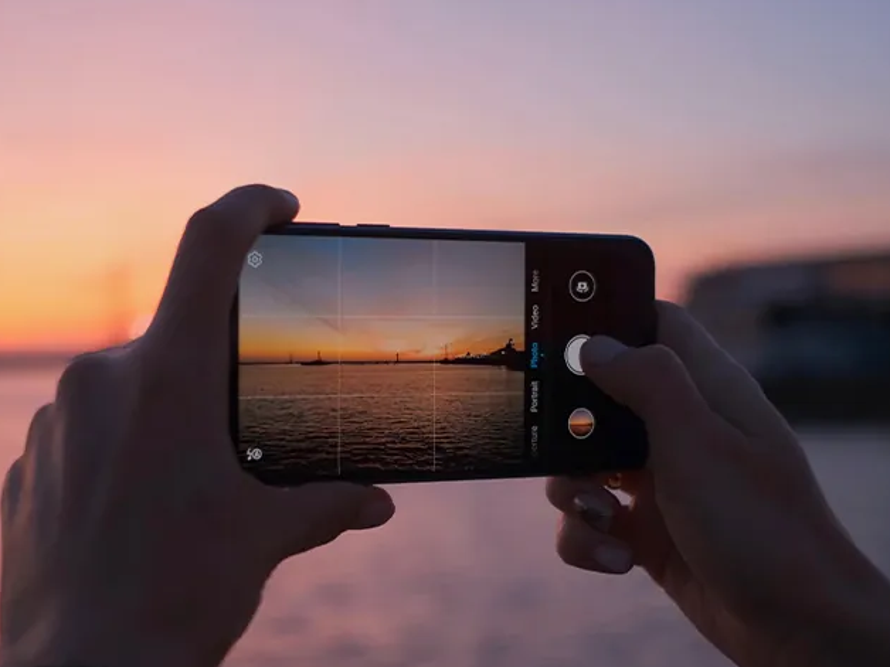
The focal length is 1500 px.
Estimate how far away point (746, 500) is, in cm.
51.1
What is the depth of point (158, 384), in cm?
43.7
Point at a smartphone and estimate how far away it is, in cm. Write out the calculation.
Location: (434, 351)
Endpoints: (234, 364), (651, 339)
Size in the image = √((651 - 234)² + (364 - 339)²) = 418 px
Actual size ≈ 15.3 cm
Distance from the camera = focal length × actual size / size in the image = 1500 × 15.3 / 418 = 54.9 cm
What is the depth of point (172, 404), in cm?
43.8
